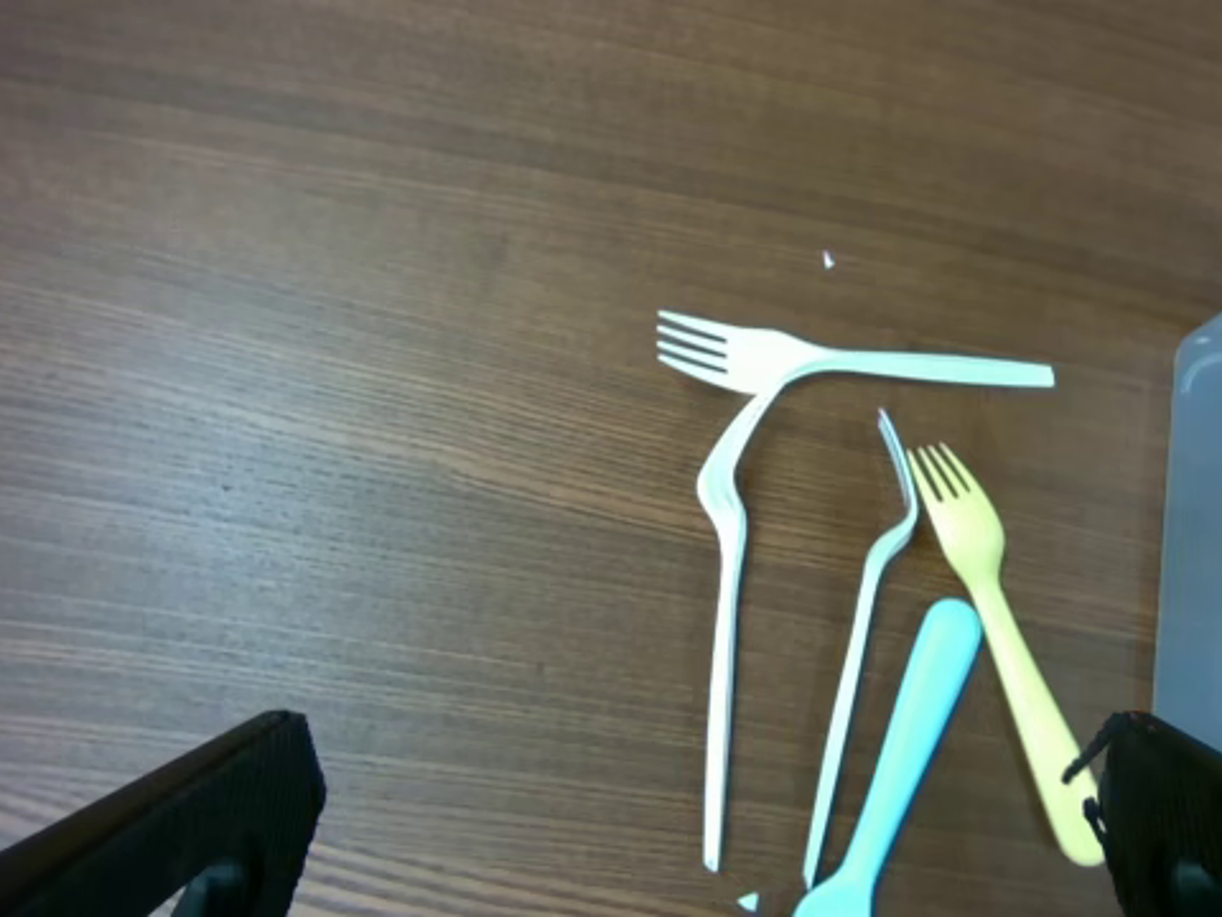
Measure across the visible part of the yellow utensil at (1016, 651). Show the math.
Physical size ~ 15.9 cm
Edges: (937, 449), (1099, 862)
Size in pixels = sqrt((1099 - 937)**2 + (862 - 449)**2) = 444 px
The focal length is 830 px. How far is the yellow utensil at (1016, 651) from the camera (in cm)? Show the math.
Distance = focal length * physical size / size in pixels = 830 * 15.9 / 444 = 29.7 cm
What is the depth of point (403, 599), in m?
0.284
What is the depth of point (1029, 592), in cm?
31.6
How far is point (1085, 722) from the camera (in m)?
0.306
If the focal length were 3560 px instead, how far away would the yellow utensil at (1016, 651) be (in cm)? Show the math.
Distance = focal length * physical size / size in pixels = 3560 * 15.9 / 444 = 127.5 cm
